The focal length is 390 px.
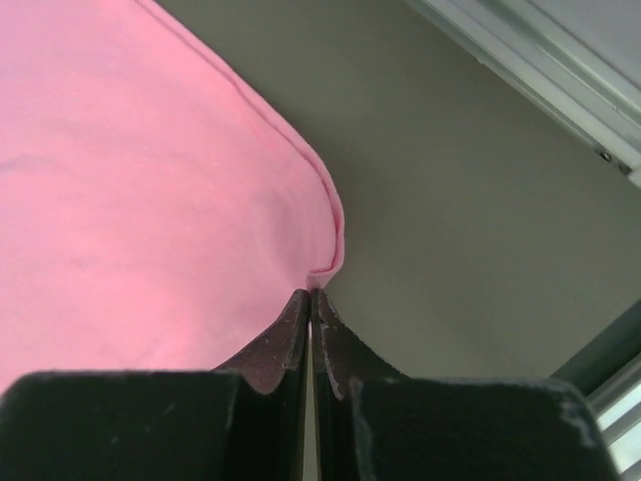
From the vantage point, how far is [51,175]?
0.995ft

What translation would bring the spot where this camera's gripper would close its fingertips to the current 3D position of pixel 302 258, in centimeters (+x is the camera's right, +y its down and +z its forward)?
(-0.8, -1.0, 12.1)

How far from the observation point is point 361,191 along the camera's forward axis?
0.26 metres

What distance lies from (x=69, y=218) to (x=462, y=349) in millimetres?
313

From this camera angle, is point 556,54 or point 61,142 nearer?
point 556,54

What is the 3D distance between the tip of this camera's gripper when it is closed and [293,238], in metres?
0.13

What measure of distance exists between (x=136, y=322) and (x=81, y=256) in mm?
69

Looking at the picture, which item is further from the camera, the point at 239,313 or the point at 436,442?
the point at 239,313

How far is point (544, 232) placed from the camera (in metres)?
0.25

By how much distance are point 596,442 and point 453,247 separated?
0.24m

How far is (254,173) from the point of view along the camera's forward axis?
0.890ft

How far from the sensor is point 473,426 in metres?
0.03

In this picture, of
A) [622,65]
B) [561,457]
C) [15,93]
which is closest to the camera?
[561,457]

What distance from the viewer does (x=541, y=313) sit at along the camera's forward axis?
0.846 ft

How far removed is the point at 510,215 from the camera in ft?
0.82

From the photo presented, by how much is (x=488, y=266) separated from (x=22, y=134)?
0.36 metres

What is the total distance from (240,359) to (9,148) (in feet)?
1.10

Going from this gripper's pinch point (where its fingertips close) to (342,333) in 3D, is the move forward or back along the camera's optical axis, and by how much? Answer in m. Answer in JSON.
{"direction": "back", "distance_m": 0.050}

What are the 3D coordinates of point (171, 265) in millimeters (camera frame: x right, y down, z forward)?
(-112, 16, 296)

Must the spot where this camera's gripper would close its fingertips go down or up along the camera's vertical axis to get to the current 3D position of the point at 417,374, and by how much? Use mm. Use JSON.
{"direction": "down", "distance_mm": 73}

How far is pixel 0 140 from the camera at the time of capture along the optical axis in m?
0.31

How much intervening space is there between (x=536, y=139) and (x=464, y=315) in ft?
0.40

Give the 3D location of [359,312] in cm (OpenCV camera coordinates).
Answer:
(2.7, 4.8, 27.9)

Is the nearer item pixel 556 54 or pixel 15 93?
pixel 556 54

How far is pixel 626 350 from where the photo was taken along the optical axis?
10.16 inches

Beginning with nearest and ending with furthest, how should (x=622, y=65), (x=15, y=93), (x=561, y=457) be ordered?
1. (x=561, y=457)
2. (x=622, y=65)
3. (x=15, y=93)

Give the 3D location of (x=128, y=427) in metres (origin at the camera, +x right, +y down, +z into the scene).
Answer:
(-0.015, 0.015, 0.031)
